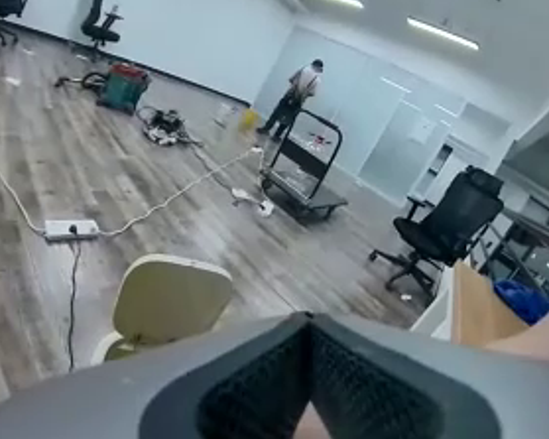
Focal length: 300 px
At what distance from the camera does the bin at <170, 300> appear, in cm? 51.5 centimetres.
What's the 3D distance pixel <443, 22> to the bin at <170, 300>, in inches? 262.3 inches.
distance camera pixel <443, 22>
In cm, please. 451.0 centimetres.
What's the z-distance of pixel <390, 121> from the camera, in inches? 215.0 inches.
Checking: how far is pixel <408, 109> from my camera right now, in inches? 206.7 inches.
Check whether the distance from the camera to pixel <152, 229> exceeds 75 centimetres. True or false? True.
